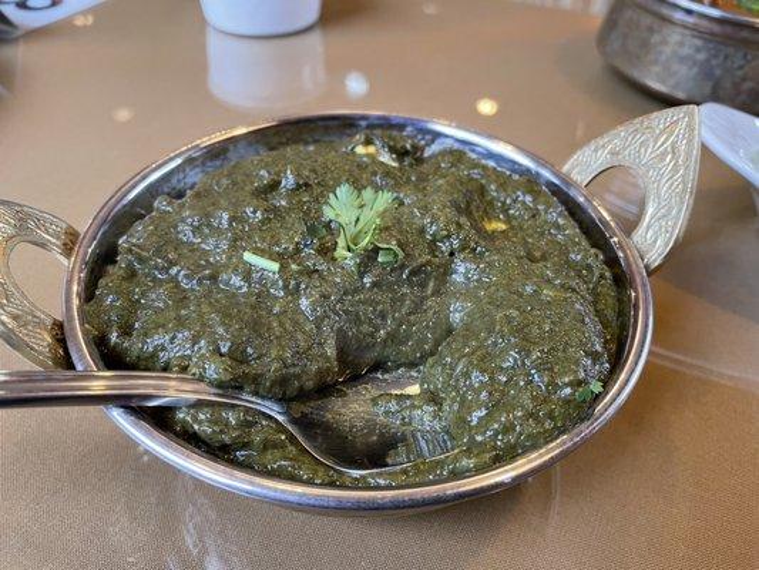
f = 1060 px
The stainless steel rim at (398, 493) sits 250 mm from the camera.
The distance between the camera and the bowl handle at (652, 170) comes out to 327 mm.
Along the camera's viewing axis, the spot at pixel (227, 432) is 267 mm out.
The scene depth at the spot at pixel (719, 472) is 307 mm.
As far as I can tell, the spot at pixel (447, 232) is 305 mm from the camera.
The camera sees the spot at pixel (500, 299) at a depth of 291 mm.
